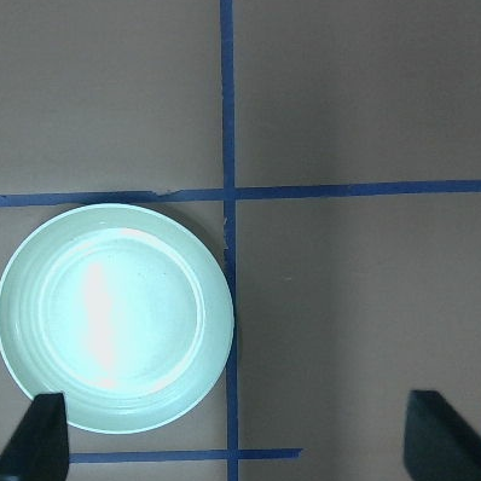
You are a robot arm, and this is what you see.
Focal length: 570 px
### Approach-axis distance from fingertips to the plate at (114,308), please. Round it. Reply in plain English.
32 centimetres from the fingertips.

### Horizontal alignment with the plate at (114,308) requires moving which way, left or right? Reply in plain English.
Confirmed: left.

